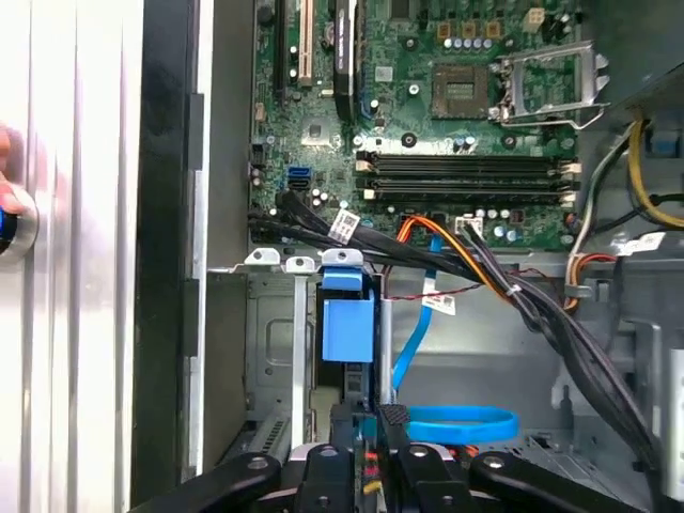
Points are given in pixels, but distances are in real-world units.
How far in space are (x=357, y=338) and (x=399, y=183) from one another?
16.2cm

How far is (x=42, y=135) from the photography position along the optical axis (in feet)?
1.177

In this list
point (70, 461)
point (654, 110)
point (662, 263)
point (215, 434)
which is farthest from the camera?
point (70, 461)

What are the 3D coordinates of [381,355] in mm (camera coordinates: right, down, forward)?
(19, 43, 192)

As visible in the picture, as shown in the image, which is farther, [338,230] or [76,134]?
[76,134]

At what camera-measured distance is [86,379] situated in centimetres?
35.6

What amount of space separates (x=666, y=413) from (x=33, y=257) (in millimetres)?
443

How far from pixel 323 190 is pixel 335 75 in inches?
3.53

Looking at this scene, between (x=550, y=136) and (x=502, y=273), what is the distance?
12.8 centimetres

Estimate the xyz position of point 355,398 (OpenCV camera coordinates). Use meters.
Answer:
(0.007, 0.060, 0.186)

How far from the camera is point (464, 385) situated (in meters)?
0.338

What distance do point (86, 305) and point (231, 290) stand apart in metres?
0.152

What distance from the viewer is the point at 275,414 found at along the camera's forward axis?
339mm

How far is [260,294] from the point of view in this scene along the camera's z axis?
0.343m

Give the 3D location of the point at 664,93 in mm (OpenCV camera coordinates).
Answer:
(203, -105, 262)

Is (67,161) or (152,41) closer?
(152,41)

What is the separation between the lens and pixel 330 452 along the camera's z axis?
0.115m

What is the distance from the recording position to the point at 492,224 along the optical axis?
1.047ft

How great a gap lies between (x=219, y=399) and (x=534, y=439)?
0.240 m

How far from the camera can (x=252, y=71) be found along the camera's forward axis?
1.089ft

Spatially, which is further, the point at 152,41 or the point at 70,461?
the point at 70,461

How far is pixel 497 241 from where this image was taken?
32.1cm

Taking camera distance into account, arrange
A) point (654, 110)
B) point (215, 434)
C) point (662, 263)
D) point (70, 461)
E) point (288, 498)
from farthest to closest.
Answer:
point (70, 461) > point (654, 110) > point (215, 434) > point (662, 263) > point (288, 498)
